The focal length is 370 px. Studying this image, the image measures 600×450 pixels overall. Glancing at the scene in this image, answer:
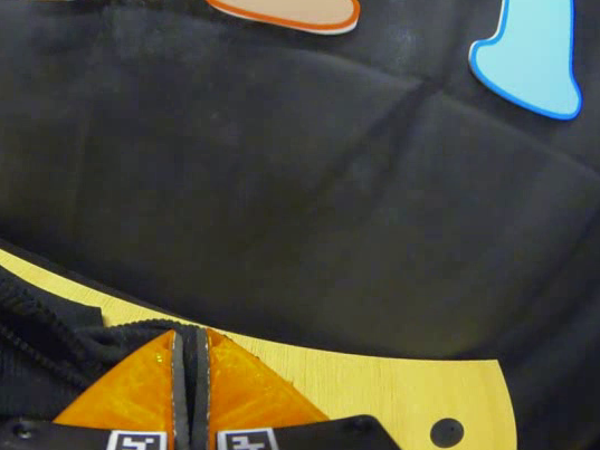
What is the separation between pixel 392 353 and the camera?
1.555 ft

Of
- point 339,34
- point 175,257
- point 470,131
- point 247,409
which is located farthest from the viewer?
point 175,257

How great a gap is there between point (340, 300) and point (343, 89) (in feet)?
0.86

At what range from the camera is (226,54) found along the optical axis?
298 millimetres

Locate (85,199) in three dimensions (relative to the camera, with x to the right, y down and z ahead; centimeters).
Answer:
(-23.4, -3.1, 35.6)

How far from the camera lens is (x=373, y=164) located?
357mm

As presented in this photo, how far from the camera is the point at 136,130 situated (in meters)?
0.32

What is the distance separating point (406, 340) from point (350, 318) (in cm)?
9.8

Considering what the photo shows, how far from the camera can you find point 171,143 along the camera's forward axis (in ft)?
1.09

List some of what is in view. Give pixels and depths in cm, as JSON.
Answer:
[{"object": "pale yellow wooden tabletop", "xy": [371, 396], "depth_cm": 35.2}]

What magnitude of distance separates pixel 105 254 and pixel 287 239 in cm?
21.5

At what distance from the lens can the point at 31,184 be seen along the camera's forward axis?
1.125 feet

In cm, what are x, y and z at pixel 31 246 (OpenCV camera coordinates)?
(-33.9, 3.8, 38.3)

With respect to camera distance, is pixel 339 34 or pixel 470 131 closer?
pixel 339 34

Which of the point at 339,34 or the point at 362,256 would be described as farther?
the point at 362,256

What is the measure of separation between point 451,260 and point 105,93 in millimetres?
433

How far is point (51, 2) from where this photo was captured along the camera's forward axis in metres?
0.24

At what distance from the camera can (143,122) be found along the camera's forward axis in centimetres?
32.1
